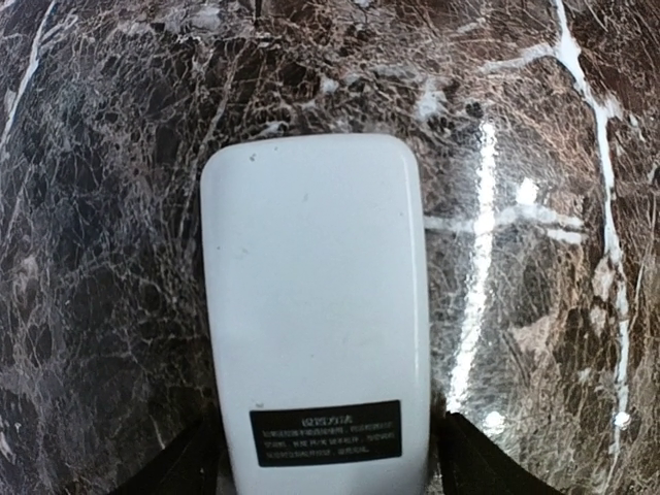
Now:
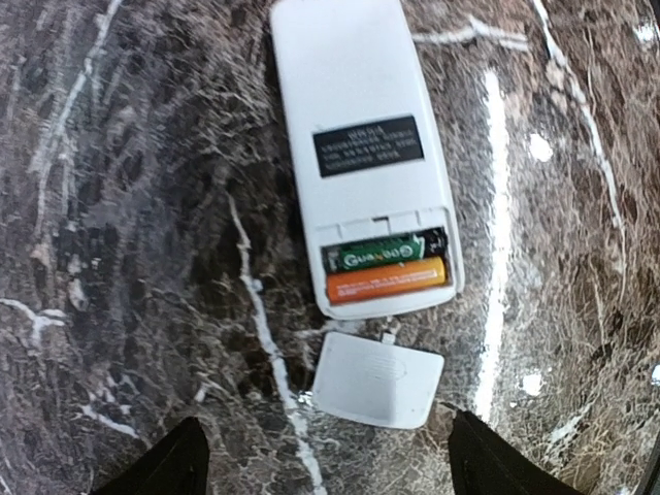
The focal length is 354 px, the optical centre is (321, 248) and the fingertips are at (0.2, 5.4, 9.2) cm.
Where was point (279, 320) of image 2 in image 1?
out of view
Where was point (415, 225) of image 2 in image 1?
out of view
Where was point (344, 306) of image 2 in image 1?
out of view
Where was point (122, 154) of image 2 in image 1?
[29, 320]
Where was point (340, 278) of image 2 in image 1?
out of view
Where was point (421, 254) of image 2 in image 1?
out of view
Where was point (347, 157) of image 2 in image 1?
[295, 447]
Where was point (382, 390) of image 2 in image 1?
out of view
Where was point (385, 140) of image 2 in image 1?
[351, 432]
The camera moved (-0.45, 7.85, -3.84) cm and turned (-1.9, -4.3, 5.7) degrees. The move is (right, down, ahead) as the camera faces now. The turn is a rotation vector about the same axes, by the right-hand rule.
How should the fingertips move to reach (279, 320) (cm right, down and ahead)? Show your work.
Match in image 1: out of view, so can't triangulate
Estimated depth ~ 14.1 cm
Right of the camera = (x - centre x) * depth / focal length = (279 - 321) * 14.1 / 354 = -1.7 cm
Down from the camera = (y - centre y) * depth / focal length = (320 - 248) * 14.1 / 354 = 2.9 cm
Offset = (right, down, depth) - fingertips = (-1.7, 2.9, 14.1) - (0.2, 5.4, 9.2) = (-1.9, -2.5, 4.9) cm
If I closed now, would that point be between the fingertips? no
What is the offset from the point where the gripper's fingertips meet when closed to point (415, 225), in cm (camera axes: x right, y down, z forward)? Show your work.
Match in image 1: out of view, so can't triangulate
Estimated depth ~ 12.0 cm
Right of the camera = (x - centre x) * depth / focal length = (415 - 321) * 12.0 / 354 = 3.2 cm
Down from the camera = (y - centre y) * depth / focal length = (225 - 248) * 12.0 / 354 = -0.8 cm
Offset = (right, down, depth) - fingertips = (3.2, -0.8, 12.0) - (0.2, 5.4, 9.2) = (3.0, -6.2, 2.8) cm
If I closed now, would that point be between the fingertips? no
